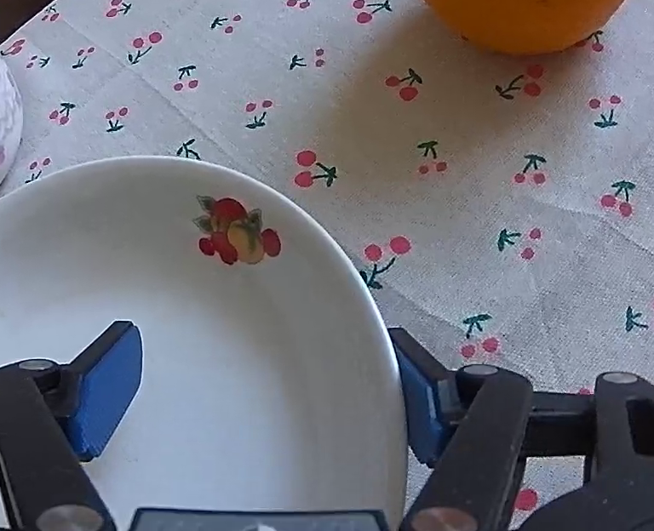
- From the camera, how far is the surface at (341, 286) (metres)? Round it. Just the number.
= 0.14
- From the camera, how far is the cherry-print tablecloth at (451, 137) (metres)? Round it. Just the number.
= 0.20
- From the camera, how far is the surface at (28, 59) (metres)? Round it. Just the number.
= 0.28
